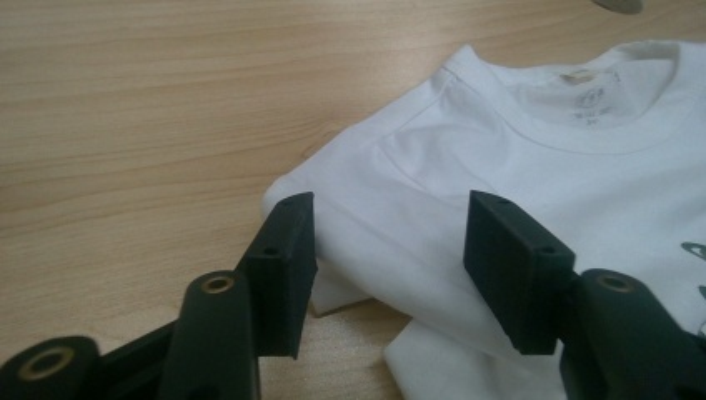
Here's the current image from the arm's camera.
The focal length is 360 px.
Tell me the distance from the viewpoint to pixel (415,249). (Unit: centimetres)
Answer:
Roughly 10.0 centimetres.
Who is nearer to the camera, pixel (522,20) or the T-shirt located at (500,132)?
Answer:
The T-shirt located at (500,132).
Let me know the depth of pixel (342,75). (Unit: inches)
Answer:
Roughly 7.3 inches.
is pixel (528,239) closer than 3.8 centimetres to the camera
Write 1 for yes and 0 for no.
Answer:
0
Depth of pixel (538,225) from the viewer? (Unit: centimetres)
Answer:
Roughly 7.9 centimetres.
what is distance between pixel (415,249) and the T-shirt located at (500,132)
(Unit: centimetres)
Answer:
Roughly 9.7 centimetres.
